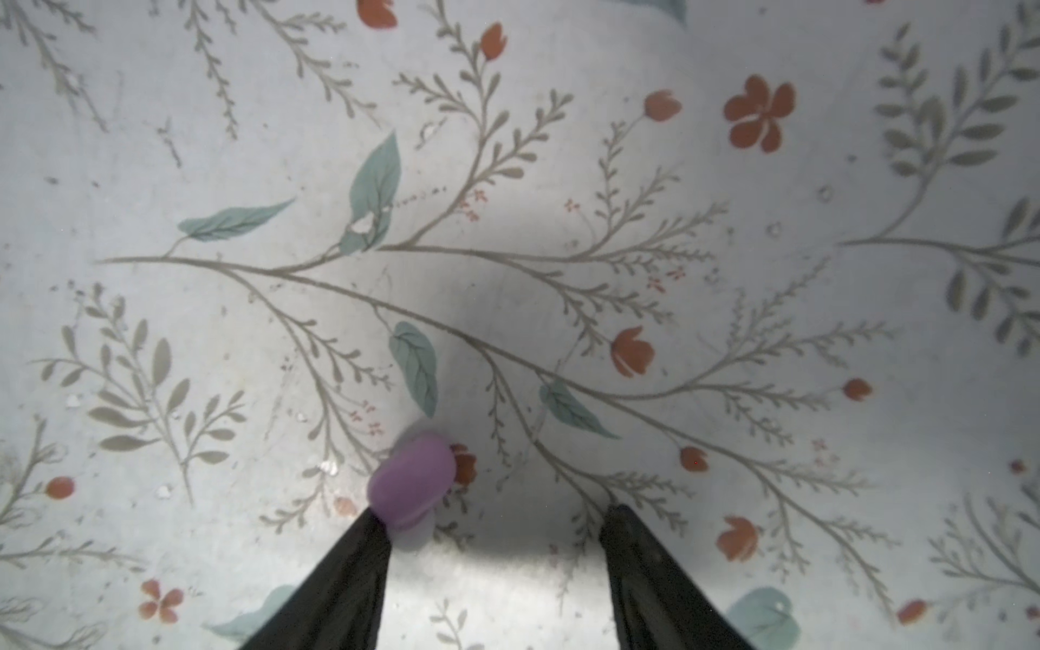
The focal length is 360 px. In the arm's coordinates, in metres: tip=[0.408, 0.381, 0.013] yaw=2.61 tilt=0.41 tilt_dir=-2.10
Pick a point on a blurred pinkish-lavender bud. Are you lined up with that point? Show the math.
Blurred pinkish-lavender bud: at (413, 480)
Going straight down, the gripper lands at: (506, 526)
Gap right in the picture ≈ -0.022 m
Gap up in the picture ≈ 0.016 m
Picture right, in the arm's axes = (cos(yaw), sin(yaw)) = (cos(2.61), sin(2.61)) = (-0.862, 0.507)
Picture up, in the arm's axes = (-sin(yaw), cos(yaw)) = (-0.507, -0.862)
Move = gap right · picture right + gap up · picture up = -0.022 · (-0.862, 0.507) + 0.016 · (-0.507, -0.862) = (0.011, -0.025) m
New position = tip + move = (0.408, 0.381) + (0.011, -0.025) = (0.419, 0.356) m
Length of the move = √(0.011² + (-0.025)²) = 0.027 m
Lined up (within 0.02 m)? 0.027 ≥ 0.02, so no
